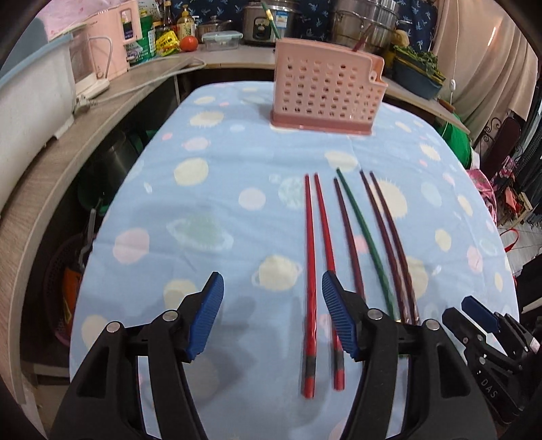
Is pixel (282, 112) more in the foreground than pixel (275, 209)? No.
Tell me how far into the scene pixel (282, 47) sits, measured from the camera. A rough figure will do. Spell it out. Two hundred eight millimetres.
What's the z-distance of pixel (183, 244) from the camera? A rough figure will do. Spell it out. One hundred ninety millimetres.
